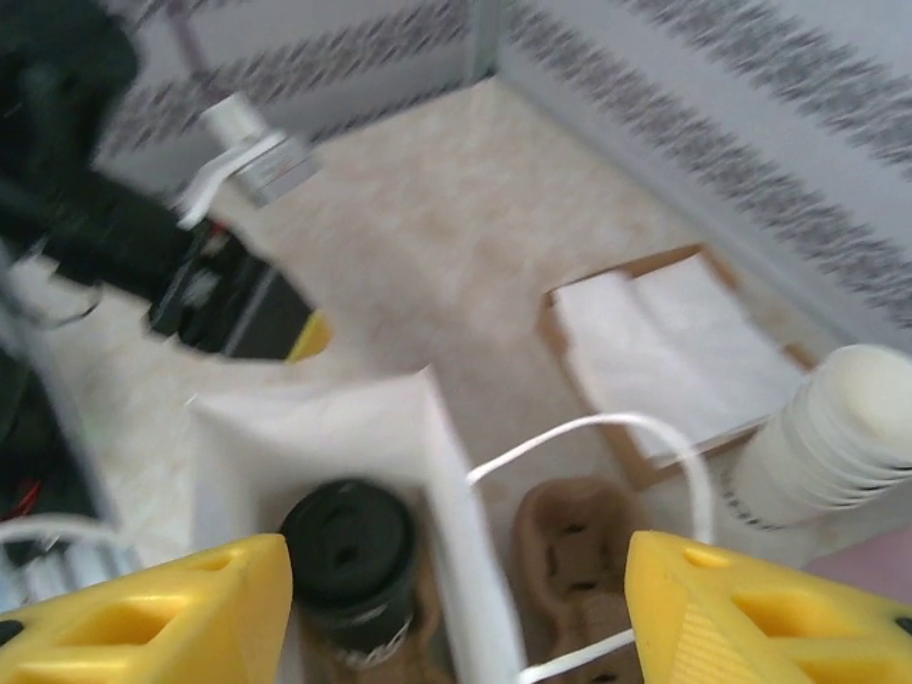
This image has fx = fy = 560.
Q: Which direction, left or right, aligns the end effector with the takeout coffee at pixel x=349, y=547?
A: Left
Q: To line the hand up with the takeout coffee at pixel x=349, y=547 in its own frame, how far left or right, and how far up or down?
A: Left: 62 mm; down: 174 mm
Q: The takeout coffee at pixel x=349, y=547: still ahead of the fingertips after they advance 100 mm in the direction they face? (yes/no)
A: Yes
